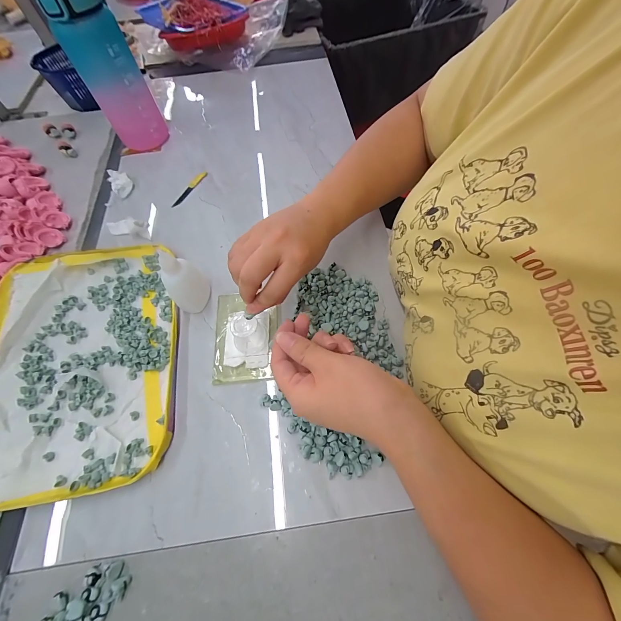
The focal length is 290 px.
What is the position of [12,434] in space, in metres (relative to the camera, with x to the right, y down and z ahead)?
(-0.287, 0.119, 0.276)

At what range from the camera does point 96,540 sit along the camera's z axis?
24.5cm

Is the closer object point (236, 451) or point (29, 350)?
point (236, 451)

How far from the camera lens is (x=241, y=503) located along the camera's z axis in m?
0.253

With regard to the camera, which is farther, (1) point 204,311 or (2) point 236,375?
(1) point 204,311

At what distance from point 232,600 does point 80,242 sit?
0.447 meters

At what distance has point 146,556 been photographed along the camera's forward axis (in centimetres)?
23.8

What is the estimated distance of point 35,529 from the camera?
9.90 inches

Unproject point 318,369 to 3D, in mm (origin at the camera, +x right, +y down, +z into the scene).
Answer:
(6, 43, 209)

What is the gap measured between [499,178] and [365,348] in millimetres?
183

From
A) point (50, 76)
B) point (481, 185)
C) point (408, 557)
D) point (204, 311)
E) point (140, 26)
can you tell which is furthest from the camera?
point (140, 26)

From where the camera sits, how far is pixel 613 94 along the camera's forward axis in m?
0.147

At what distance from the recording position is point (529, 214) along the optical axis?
0.176 meters

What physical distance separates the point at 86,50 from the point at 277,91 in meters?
0.304

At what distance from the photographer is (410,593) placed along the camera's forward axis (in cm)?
22.1

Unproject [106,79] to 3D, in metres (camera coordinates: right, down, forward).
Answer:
(-0.283, -0.320, 0.397)

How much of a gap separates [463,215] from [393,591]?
0.292 m

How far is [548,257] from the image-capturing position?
0.157m

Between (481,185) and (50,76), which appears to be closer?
(481,185)

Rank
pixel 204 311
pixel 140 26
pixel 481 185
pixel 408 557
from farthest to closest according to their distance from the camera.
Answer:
pixel 140 26 → pixel 204 311 → pixel 408 557 → pixel 481 185

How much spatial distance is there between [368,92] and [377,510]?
3.521ft

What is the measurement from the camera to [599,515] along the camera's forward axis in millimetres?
146

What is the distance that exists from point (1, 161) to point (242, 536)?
2.116 ft
